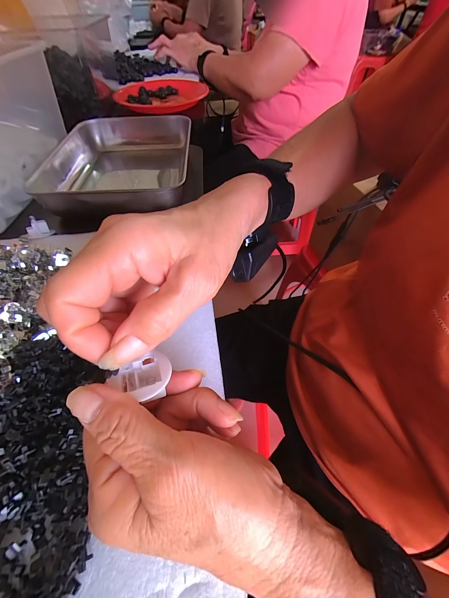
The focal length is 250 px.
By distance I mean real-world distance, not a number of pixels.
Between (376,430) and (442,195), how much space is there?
0.19 meters

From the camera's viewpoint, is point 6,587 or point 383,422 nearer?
point 6,587

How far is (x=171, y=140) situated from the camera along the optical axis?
454mm

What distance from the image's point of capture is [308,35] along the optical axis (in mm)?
578

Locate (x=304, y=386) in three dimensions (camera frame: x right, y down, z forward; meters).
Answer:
(0.088, 0.097, 0.273)

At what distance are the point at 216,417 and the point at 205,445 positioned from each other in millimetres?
27

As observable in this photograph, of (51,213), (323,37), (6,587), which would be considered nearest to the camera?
(6,587)

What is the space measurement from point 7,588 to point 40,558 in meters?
0.02

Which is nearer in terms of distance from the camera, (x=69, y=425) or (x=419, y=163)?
(x=69, y=425)

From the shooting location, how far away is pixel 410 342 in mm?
174

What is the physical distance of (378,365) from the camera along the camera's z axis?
207 mm

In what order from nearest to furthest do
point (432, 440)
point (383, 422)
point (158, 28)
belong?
point (432, 440)
point (383, 422)
point (158, 28)

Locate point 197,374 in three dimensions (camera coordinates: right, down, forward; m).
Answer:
(-0.016, 0.046, 0.150)

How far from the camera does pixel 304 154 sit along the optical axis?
8.60 inches

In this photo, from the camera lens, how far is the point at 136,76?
0.77m

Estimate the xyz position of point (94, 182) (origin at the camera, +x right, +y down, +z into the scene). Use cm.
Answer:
(-26.6, -23.8, 50.4)

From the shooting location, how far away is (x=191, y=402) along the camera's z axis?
140 mm

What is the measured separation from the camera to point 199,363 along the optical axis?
0.20 meters

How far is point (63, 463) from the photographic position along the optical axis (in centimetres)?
15.2

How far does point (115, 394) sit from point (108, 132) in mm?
511

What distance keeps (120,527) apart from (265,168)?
0.22m

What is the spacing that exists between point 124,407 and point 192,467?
0.04 meters

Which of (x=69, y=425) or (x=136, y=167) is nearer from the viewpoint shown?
(x=69, y=425)
